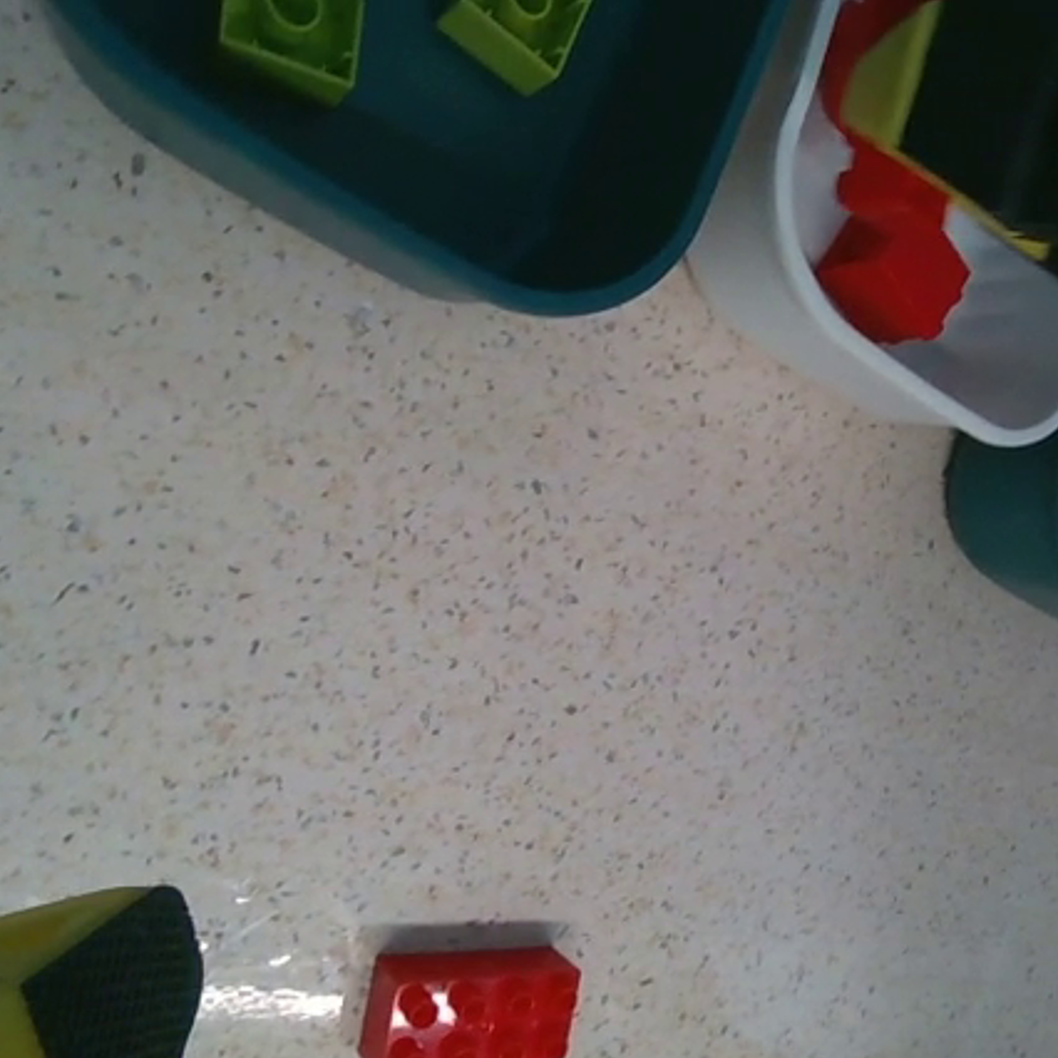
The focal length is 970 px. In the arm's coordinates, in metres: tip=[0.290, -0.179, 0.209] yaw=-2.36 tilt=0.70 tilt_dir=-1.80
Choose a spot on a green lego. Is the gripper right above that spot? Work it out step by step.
Green lego: pixel (299, 40)
Where the gripper would land: (204, 644)
Gap right in the image: about 0.023 m
Gap up in the image: about 0.148 m
Image right, in the arm's axes = (cos(yaw), sin(yaw)) = (cos(-2.36), sin(-2.36)) = (-0.710, -0.704)
Image up, in the arm's axes = (-sin(yaw), cos(yaw)) = (0.704, -0.710)
Move = gap right * image right + gap up * image up = 0.023 * (-0.710, -0.704) + 0.148 * (0.704, -0.710) = (0.088, -0.121) m
Goal = tip + move = (0.290, -0.179) + (0.088, -0.121) = (0.378, -0.300) m
Distance to move = sqrt(0.088^2 + (-0.121)^2) = 0.150 m
Lined up (within 0.02 m)? 0.150 >= 0.02, so no
